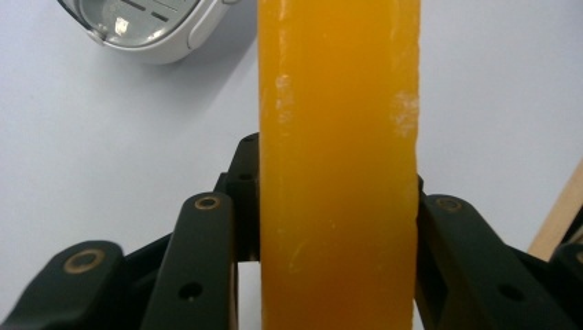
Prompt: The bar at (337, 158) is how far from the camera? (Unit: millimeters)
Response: Around 69 mm.

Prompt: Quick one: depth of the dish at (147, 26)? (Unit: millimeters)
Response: Around 171 mm.

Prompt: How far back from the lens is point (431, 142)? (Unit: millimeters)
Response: Around 211 mm.

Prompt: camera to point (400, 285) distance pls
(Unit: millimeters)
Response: Around 71 mm.

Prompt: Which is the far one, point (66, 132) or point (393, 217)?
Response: Point (66, 132).

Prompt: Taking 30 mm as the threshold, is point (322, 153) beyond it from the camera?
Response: Yes.

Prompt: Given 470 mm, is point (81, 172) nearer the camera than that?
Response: Yes.

